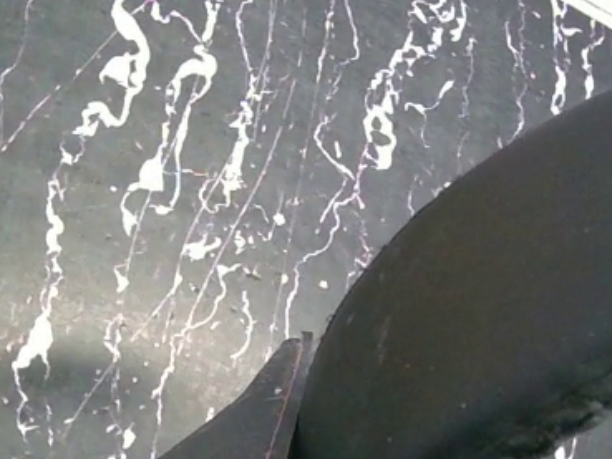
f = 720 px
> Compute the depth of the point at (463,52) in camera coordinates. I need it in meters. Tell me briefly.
The point at (463,52) sits 0.536 meters from the camera.
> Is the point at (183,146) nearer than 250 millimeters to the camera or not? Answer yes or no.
No
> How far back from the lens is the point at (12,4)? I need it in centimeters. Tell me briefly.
The point at (12,4) is at a depth of 39.3 centimeters.
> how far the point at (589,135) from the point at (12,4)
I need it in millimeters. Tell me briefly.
The estimated distance from the point at (12,4) to the point at (589,135) is 389 millimeters.
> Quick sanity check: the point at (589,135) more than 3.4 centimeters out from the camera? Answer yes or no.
Yes
